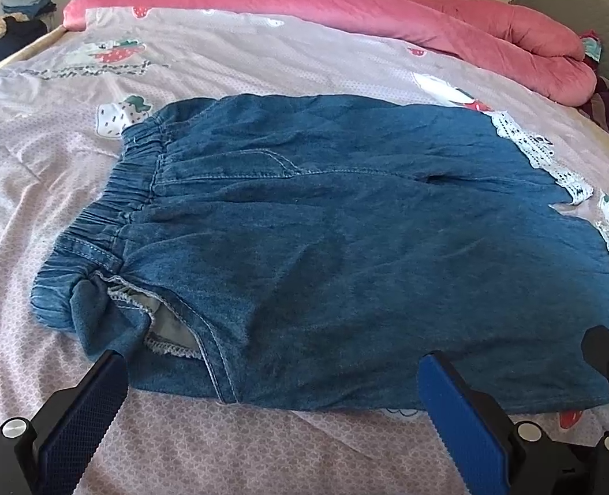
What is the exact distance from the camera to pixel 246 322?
0.519 feet

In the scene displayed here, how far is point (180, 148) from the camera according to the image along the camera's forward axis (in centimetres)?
25.3

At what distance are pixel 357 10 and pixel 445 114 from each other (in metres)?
0.433

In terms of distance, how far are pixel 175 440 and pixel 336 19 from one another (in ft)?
2.621

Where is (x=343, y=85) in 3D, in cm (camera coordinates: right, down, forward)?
(5.6, -21.9, 44.6)

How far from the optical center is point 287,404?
150mm

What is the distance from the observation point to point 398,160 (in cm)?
27.6

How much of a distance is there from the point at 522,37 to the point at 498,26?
9.4 centimetres

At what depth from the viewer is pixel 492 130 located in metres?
0.426

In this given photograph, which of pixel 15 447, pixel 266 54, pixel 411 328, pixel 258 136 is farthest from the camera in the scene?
pixel 266 54

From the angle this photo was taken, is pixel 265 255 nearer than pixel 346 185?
Yes

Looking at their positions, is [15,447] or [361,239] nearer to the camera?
[15,447]

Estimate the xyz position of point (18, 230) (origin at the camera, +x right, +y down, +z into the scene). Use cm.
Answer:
(-19.7, -1.4, 18.7)

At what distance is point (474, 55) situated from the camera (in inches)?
28.03

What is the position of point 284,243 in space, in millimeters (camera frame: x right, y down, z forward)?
(-11, -2, 208)

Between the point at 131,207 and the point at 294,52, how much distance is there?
438mm

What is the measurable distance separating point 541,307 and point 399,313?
12.2 centimetres

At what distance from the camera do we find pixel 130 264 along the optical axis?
0.168 meters

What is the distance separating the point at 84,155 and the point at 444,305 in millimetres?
311

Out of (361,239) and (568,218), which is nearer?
(361,239)

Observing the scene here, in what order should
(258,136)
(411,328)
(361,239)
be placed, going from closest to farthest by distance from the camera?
(411,328), (361,239), (258,136)

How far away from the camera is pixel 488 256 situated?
0.231 metres

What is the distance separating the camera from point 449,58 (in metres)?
0.667
